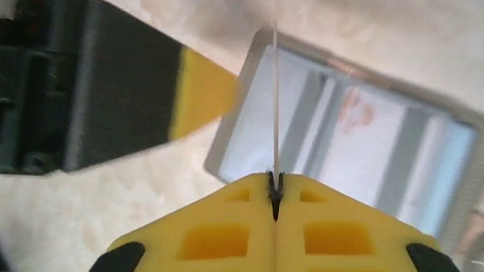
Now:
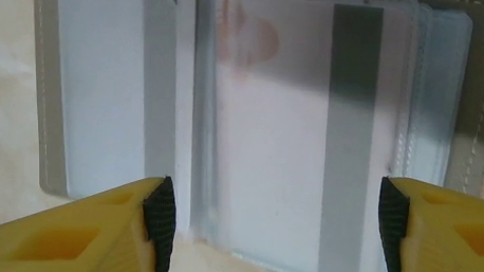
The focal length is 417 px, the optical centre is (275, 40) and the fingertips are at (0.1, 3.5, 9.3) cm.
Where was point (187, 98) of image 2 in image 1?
[312, 137]
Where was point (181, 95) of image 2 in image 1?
[309, 134]
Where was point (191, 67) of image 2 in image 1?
[320, 120]
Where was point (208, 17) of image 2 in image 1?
[339, 96]
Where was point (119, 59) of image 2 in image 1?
[281, 105]
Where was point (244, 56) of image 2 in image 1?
[352, 121]
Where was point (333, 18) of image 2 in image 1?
[404, 113]
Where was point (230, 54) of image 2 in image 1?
[345, 118]
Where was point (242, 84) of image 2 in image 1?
[345, 136]
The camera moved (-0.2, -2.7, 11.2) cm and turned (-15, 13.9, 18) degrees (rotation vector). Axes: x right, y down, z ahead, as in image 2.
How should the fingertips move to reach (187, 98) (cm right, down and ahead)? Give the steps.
In image 1: (312, 137)
Lens distortion: small
Without the rotation = (312, 137) rotated by (15, -13.9, -18) degrees = (222, 27)
Disparity in y = 27 - 98 = -71 px
Pixels from centre = 27 - 40 = -13 px
Depth = (focal length · move down - pixels from centre · move ahead) / disparity = (417 · (-2.7) - (-13) · 11.2) / (-71) = (-1125.9 - (-145.6)) / (-71) = -980.3 / (-71) = 13.8 cm
Right of the camera = (x - centre x) · depth / focal length = (187 - 275) · 13.8 / 417 = -2.9 cm
Down from the camera = (y - centre y) · depth / focal length = (98 - 40) · 13.8 / 417 = 1.9 cm
From the fingertips = (right, down, depth) - fingertips = (-2.9, 1.9, 13.8) - (0.1, 3.5, 9.3) = (-3.0, -1.6, 4.5) cm
Between the fingers? no
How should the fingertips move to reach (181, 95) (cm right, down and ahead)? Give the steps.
In image 1: (309, 134)
Lens distortion: small
Without the rotation = (309, 134) rotated by (15, -13.9, -18) degrees = (219, 26)
Disparity in y = 26 - 95 = -69 px
Pixels from centre = 26 - 40 = -14 px
Depth = (focal length · move down - pixels from centre · move ahead) / disparity = (417 · (-2.7) - (-14) · 11.2) / (-69) = (-1125.9 - (-156.8)) / (-69) = -969.1 / (-69) = 14.0 cm
Right of the camera = (x - centre x) · depth / focal length = (181 - 275) · 14.0 / 417 = -3.2 cm
Down from the camera = (y - centre y) · depth / focal length = (95 - 40) · 14.0 / 417 = 1.8 cm
From the fingertips = (right, down, depth) - fingertips = (-3.2, 1.8, 14.0) - (0.1, 3.5, 9.3) = (-3.3, -1.7, 4.7) cm
Between the fingers? no
